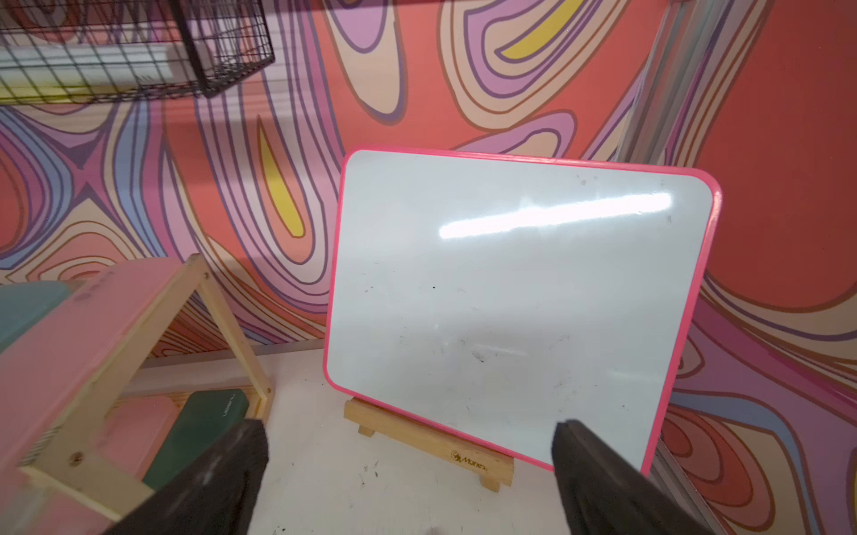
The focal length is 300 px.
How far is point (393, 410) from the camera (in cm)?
35.3
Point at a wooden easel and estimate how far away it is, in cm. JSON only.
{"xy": [442, 444], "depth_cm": 31.6}
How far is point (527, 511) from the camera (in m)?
0.32
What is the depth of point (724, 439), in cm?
32.6
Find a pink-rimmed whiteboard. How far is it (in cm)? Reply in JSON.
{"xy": [519, 272], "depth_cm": 29.3}
